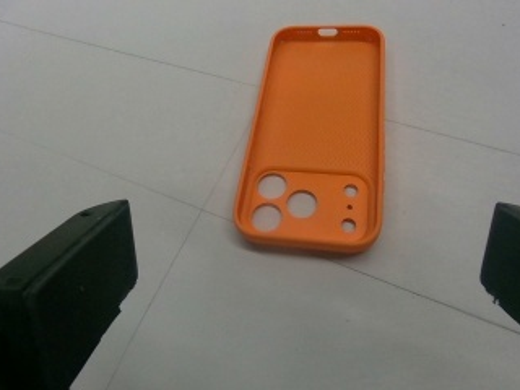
- Can the hand, opened 2 inches, get around the orange case? Answer yes or no.
- no
- Looking at this photo, what's the depth of the orange case? Round it.
- roughly 8 inches
